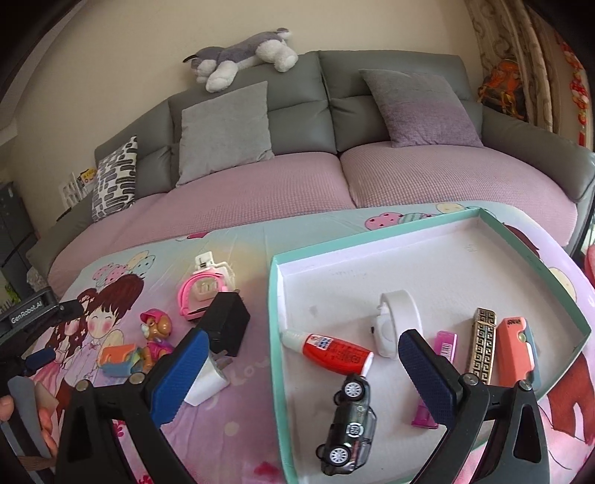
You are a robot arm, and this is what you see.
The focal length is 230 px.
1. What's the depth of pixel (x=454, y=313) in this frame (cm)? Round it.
Around 17 cm
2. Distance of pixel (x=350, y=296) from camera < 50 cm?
Yep
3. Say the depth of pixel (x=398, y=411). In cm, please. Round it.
Around 13 cm
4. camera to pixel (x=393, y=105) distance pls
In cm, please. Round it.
Around 61 cm
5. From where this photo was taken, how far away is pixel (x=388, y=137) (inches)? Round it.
Around 29 in
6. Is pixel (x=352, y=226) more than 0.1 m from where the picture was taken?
Yep
